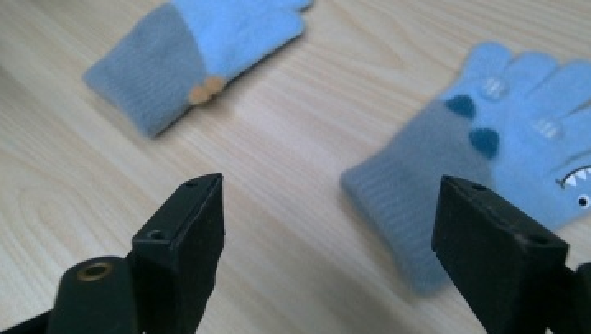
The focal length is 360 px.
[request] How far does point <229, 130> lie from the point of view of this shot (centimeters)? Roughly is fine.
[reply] roughly 18cm
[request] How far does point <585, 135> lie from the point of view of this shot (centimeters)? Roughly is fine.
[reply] roughly 15cm
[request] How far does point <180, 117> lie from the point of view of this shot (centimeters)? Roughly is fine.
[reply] roughly 18cm
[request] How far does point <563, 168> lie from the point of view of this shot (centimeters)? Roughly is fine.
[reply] roughly 14cm
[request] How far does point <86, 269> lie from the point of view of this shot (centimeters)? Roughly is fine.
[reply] roughly 7cm
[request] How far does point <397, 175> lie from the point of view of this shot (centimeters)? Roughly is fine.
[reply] roughly 14cm
